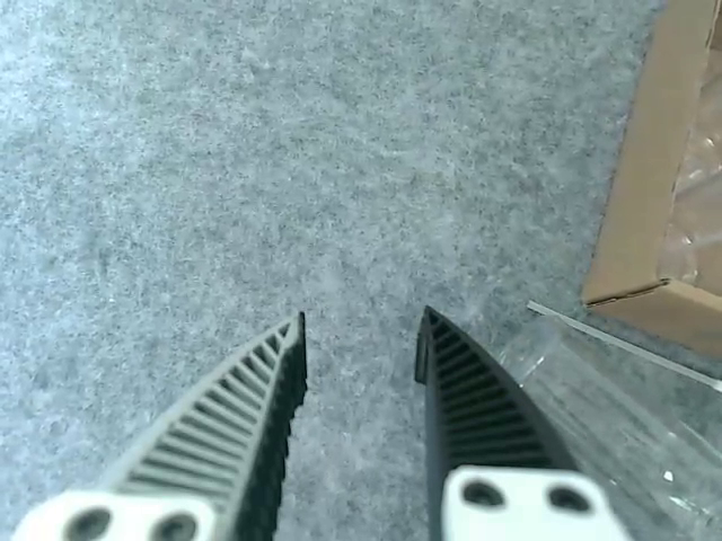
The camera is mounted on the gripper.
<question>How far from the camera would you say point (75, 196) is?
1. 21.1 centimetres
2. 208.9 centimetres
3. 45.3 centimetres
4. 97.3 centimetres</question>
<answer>1</answer>
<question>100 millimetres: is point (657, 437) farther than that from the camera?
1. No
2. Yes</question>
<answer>2</answer>
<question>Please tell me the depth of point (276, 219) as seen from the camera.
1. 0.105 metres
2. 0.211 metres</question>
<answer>2</answer>
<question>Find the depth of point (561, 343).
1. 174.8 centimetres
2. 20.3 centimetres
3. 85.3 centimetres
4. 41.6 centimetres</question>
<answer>2</answer>
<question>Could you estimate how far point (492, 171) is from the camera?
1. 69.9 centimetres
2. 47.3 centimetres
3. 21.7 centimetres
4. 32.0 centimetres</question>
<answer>3</answer>
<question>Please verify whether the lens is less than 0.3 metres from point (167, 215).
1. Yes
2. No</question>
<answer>1</answer>
